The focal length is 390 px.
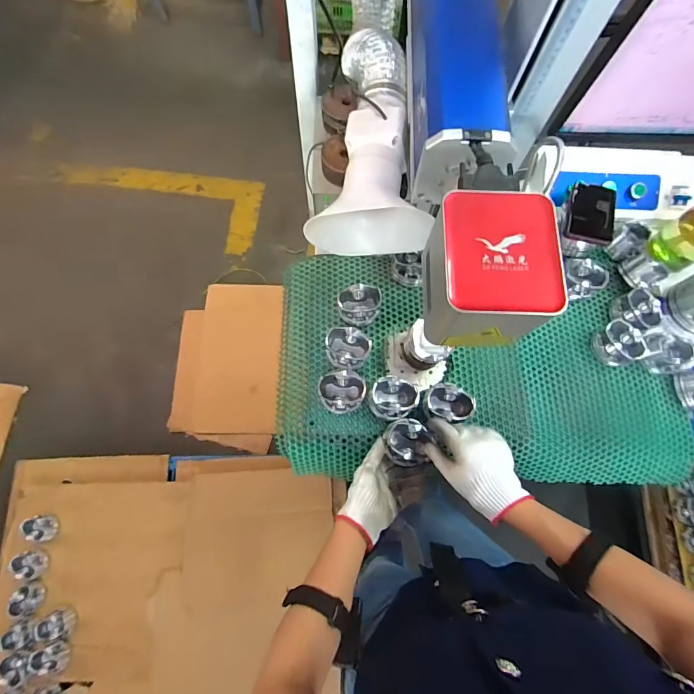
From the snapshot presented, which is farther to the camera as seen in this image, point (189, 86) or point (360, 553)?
point (189, 86)

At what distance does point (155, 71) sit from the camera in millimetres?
2084

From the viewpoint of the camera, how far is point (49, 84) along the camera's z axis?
1.918m

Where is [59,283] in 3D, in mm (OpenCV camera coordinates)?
(-1158, -255, 1570)

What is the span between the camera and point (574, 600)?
0.463m

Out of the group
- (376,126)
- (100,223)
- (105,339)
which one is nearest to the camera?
(376,126)

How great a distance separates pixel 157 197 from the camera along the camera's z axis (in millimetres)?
1952

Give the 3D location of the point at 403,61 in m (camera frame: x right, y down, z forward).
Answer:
(0.083, -0.415, 0.567)

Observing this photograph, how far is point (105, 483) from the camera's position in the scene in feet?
3.839

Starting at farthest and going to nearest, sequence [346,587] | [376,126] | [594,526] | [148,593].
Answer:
[594,526] > [148,593] > [376,126] > [346,587]

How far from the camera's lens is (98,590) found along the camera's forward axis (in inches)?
41.74

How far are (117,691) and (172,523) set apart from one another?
401 millimetres

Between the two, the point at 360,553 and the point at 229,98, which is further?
the point at 229,98

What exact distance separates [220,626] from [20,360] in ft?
3.925

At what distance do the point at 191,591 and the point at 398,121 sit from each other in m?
1.214

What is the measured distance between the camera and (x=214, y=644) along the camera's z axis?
1032 mm

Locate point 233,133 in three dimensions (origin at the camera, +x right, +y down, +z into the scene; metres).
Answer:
(-0.670, -1.263, 2.304)

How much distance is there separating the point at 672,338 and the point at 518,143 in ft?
1.446

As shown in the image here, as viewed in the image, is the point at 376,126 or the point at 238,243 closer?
the point at 376,126

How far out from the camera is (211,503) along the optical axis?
1.162 m

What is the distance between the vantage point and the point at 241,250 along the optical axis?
1.628 meters

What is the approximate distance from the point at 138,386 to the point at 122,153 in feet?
4.832

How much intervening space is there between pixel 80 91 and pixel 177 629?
8.008 feet
